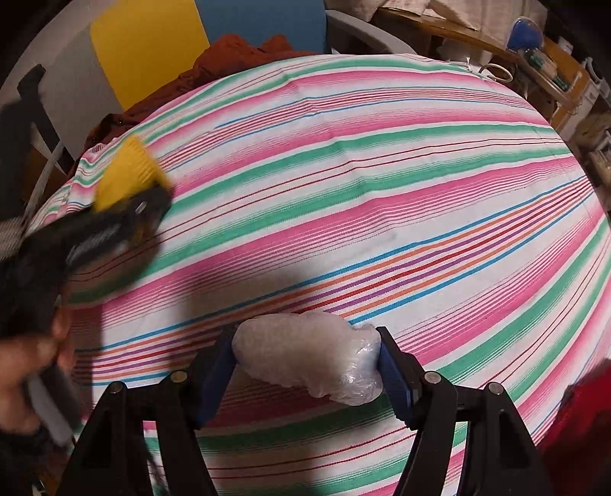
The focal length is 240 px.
Prompt: Using depth, how far is the spot at pixel <326, 387> from the spot at pixel <131, 311>? Round it.
Response: about 15 cm

Prompt: Looking at this photo, what's the depth of the spot at pixel <329, 258>? Round it.
Response: about 14 cm

Prompt: The spot at pixel <326, 387> — depth? Round it.
Response: about 9 cm

